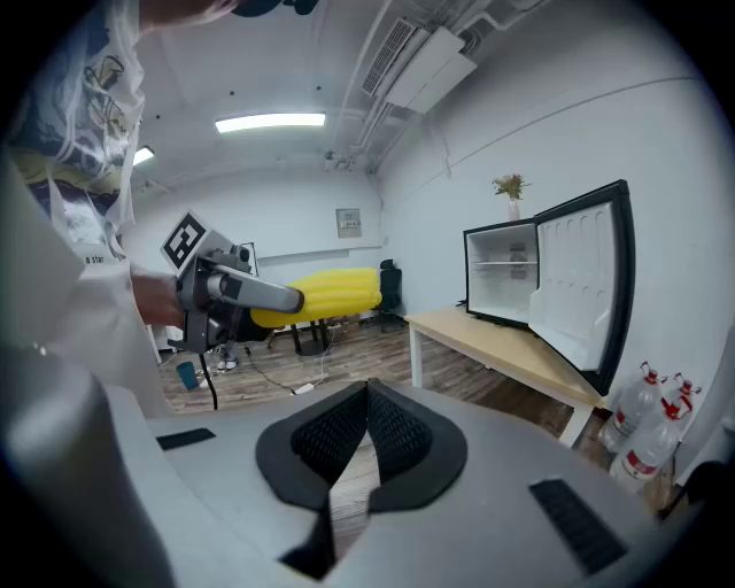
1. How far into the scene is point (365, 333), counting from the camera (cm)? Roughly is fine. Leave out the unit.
274
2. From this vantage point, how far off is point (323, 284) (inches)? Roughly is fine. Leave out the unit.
7
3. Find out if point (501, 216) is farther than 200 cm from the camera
no
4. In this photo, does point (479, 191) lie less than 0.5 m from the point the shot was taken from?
no
